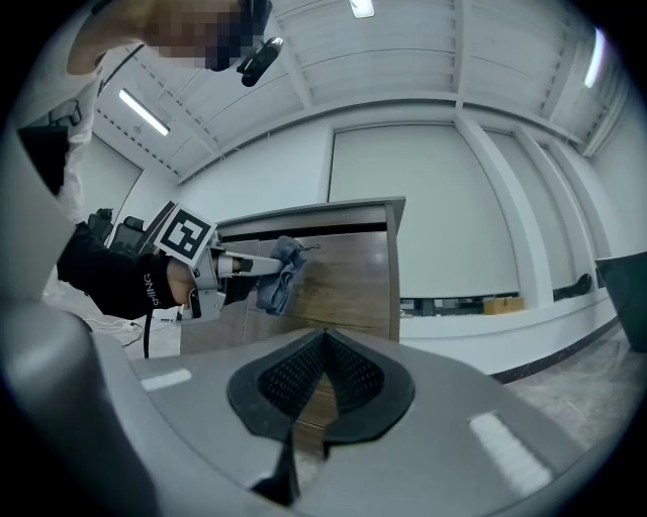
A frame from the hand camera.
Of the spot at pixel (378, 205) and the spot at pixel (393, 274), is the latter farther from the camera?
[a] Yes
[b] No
[b] No
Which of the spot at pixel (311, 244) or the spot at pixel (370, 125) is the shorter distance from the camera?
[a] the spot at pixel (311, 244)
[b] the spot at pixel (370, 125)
[a] the spot at pixel (311, 244)
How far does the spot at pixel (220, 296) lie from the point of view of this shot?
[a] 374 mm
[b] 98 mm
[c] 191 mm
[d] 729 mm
[c] 191 mm
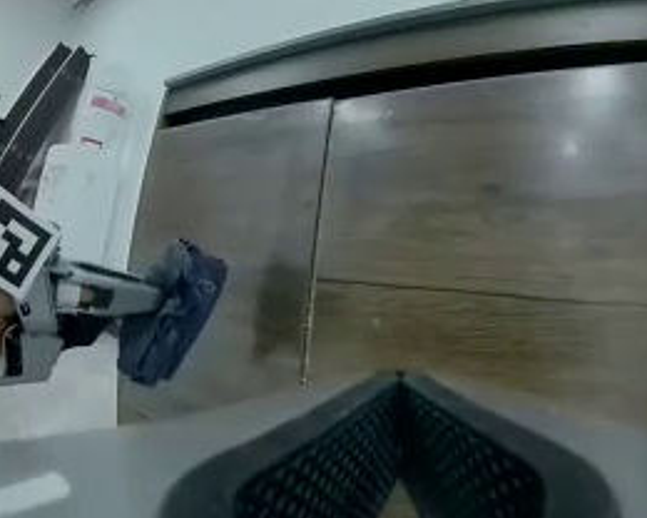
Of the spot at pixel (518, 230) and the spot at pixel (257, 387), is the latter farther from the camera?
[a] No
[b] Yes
[b] Yes
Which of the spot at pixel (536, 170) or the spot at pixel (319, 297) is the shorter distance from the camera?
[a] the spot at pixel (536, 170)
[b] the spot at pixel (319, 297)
[a] the spot at pixel (536, 170)
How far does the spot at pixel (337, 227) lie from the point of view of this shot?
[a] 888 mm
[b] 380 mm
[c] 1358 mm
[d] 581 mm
[b] 380 mm
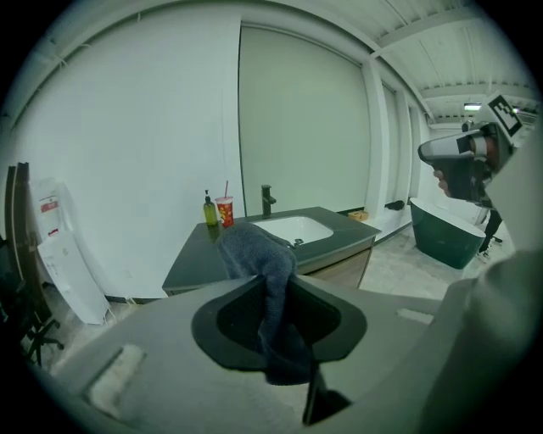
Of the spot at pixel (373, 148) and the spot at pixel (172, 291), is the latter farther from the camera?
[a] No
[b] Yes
[a] No
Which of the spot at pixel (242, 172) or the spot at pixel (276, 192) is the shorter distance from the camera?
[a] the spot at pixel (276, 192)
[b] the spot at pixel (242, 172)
[b] the spot at pixel (242, 172)
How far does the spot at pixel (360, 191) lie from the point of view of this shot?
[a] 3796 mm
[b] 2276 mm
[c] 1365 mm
[c] 1365 mm
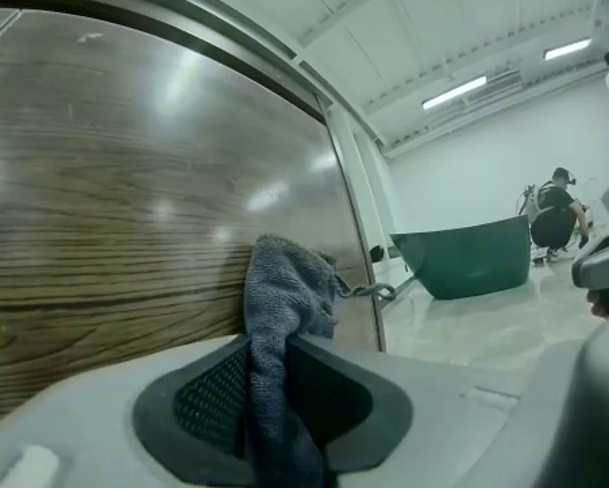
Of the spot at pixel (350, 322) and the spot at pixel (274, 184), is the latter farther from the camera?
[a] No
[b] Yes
[a] No
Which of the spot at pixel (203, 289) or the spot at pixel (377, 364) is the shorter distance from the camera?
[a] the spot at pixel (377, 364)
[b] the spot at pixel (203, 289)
[a] the spot at pixel (377, 364)
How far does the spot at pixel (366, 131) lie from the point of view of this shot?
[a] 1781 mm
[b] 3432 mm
[b] 3432 mm
